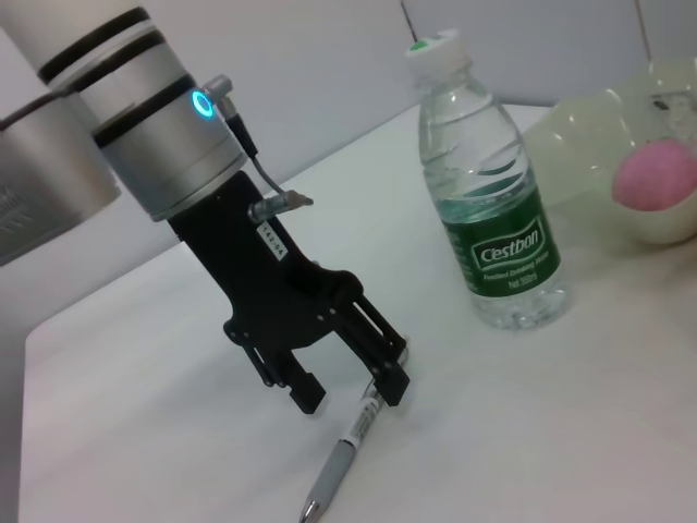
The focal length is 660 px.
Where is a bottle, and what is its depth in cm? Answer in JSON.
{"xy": [496, 229], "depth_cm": 36.4}
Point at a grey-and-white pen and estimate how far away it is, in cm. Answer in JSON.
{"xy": [342, 459], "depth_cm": 35.9}
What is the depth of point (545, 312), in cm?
39.2
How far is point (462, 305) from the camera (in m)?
0.452
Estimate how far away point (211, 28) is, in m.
0.771
